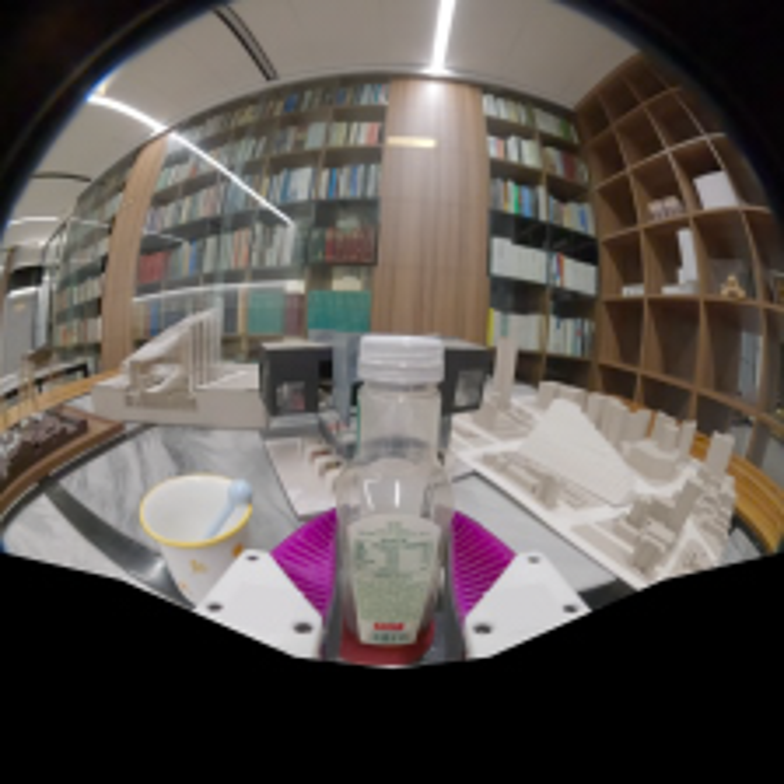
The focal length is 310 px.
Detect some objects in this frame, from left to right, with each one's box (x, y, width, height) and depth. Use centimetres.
white building model: [91, 308, 175, 119]; 56.4 cm
wooden bookshelf: [133, 77, 255, 280]; 180.7 cm
white yellow cup: [140, 476, 112, 130]; 20.5 cm
light blue spoon: [206, 480, 46, 59]; 19.6 cm
black box: [259, 343, 73, 73]; 42.0 cm
wooden bookshelf: [483, 88, 140, 300]; 183.1 cm

